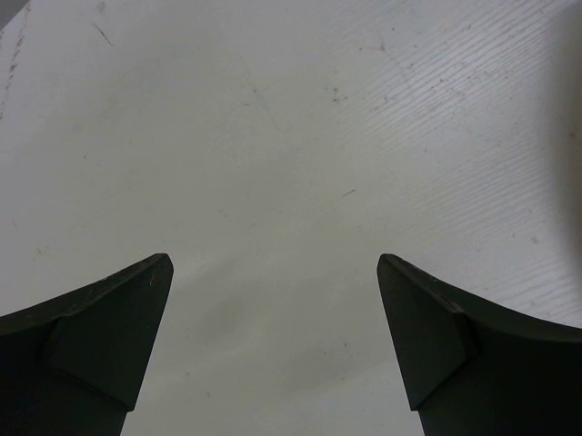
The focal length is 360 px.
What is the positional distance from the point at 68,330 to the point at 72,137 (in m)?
0.267

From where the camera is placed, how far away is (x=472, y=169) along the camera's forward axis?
0.231m

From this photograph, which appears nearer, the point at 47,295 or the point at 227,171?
the point at 227,171

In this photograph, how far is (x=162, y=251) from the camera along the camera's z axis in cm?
29.1

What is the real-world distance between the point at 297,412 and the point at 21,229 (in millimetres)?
295

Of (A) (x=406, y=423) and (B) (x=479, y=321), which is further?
(A) (x=406, y=423)

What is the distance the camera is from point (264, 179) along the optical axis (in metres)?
0.263

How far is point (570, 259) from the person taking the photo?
0.739 ft

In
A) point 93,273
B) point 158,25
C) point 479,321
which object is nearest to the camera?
point 479,321

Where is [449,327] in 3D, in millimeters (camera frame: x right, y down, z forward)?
(40, 25, 84)

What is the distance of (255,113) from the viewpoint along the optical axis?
0.258m

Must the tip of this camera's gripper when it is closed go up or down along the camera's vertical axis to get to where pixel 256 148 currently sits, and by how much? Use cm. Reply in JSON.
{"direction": "up", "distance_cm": 7.1}

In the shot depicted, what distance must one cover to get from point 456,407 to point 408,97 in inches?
7.93

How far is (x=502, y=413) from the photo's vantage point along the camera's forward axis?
2.65 inches

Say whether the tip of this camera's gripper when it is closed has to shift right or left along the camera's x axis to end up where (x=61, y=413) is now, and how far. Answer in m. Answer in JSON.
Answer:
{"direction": "left", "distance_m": 0.047}

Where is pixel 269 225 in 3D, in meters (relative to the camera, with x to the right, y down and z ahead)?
(-0.011, 0.002, 0.267)

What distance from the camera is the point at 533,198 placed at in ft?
0.739

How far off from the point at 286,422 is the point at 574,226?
252mm

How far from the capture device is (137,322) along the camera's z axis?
119 mm

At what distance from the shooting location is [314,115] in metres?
0.249

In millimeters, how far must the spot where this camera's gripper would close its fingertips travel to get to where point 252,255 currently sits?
126

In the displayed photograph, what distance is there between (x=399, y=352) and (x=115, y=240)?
25.6cm

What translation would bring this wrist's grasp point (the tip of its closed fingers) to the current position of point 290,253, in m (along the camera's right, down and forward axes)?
(0.010, 0.007, 0.117)

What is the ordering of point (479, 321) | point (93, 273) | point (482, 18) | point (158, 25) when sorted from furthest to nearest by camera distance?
point (93, 273) > point (158, 25) > point (482, 18) > point (479, 321)

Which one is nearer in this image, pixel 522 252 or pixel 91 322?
pixel 91 322

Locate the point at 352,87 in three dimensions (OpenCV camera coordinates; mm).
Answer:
(46, -92, 240)

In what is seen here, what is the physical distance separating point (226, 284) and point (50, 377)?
207 millimetres
